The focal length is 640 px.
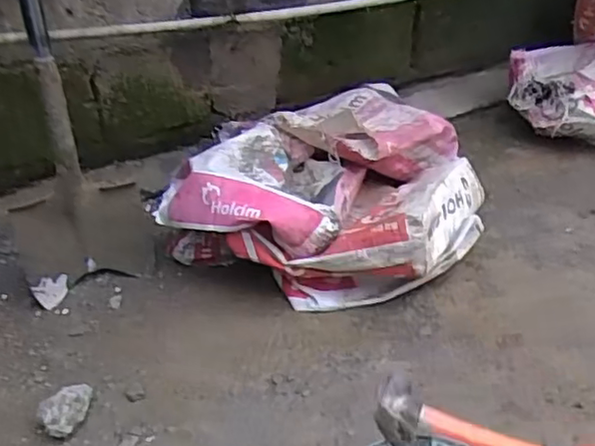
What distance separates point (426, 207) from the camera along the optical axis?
3.478 feet

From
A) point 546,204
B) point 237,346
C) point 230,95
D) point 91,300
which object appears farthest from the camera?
point 230,95

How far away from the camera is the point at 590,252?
46.23 inches

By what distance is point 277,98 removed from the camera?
5.155 feet

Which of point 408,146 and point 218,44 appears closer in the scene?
point 408,146

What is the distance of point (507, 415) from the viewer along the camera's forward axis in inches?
34.37

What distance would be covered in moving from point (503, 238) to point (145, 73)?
0.81 meters

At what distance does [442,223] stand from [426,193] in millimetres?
76

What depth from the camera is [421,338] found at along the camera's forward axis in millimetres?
1006

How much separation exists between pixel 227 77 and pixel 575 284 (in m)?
0.86

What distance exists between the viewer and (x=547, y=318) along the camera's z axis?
1.03m

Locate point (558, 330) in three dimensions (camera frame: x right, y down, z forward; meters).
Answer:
(0.407, 0.168, 1.008)

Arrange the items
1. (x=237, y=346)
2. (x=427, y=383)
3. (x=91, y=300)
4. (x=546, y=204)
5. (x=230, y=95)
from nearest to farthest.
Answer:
(x=427, y=383)
(x=237, y=346)
(x=91, y=300)
(x=546, y=204)
(x=230, y=95)

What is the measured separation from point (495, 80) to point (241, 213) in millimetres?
1104

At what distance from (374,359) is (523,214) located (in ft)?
1.70

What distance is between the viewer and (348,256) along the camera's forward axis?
102.5cm

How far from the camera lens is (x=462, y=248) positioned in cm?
110.4

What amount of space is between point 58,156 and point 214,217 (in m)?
0.30

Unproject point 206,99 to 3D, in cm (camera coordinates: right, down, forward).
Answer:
(-21.0, -28.5, 148.2)

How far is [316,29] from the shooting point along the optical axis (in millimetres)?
1519

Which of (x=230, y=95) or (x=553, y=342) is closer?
(x=553, y=342)

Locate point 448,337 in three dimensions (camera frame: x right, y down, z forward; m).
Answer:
(0.235, 0.178, 1.002)

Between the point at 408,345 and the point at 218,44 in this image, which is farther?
the point at 218,44
